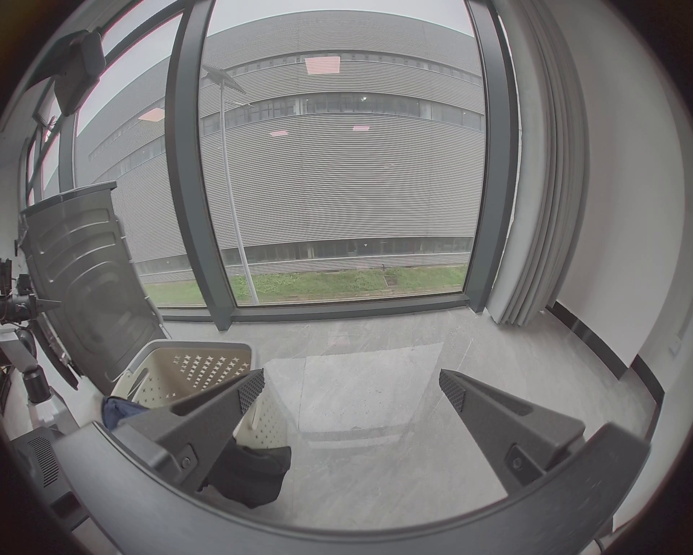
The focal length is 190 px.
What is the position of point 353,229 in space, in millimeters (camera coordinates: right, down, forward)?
(31, -228, 882)

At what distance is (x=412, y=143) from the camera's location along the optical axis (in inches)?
28.03

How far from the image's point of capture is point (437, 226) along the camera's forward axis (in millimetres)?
902

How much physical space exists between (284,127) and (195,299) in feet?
3.501

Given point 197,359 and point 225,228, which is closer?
point 197,359

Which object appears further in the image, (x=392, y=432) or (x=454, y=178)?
(x=454, y=178)

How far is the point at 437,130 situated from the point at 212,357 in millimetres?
1211

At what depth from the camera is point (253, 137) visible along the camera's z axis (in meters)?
0.650

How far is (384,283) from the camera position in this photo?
1.031m

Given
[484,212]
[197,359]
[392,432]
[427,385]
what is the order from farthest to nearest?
[484,212] → [427,385] → [392,432] → [197,359]

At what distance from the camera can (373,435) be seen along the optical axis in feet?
1.552

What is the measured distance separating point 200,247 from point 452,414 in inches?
47.95

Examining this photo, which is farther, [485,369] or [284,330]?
[284,330]

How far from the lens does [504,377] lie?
0.580 m

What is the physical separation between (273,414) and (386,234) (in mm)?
847

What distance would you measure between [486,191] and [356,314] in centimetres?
96.4

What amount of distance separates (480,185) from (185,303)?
1872mm

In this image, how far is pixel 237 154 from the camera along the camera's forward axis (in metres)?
0.673

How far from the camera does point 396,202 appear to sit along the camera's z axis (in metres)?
0.837

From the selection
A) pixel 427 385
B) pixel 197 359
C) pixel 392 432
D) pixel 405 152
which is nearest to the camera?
pixel 197 359

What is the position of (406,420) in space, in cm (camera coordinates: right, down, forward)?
(19.5, 46.7, 50.7)

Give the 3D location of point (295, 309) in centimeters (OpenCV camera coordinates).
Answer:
(-28.3, 17.4, 100.9)

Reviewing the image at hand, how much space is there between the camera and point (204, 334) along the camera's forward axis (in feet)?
2.850
